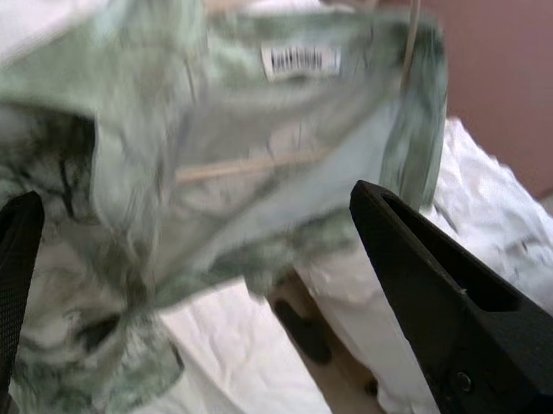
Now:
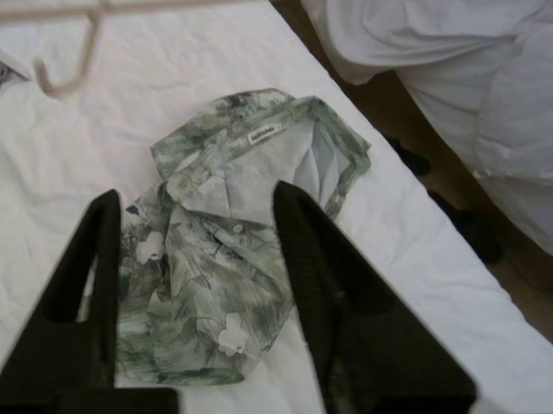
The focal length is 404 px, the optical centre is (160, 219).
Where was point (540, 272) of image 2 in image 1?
[355, 373]
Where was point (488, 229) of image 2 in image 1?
[321, 335]
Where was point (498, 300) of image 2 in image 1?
[314, 398]
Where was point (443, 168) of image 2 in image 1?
[291, 282]
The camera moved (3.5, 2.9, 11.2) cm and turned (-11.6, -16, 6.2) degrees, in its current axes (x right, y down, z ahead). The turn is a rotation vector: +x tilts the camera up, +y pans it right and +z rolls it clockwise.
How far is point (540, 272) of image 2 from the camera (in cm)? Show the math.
Match in image 1: (355, 373)
Lens distortion: too large to triangulate
Estimated depth ≈ 113.9 cm
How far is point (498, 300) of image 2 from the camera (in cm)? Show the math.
Match in image 1: (314, 398)
Lens distortion: too large to triangulate
Estimated depth ≈ 53.4 cm
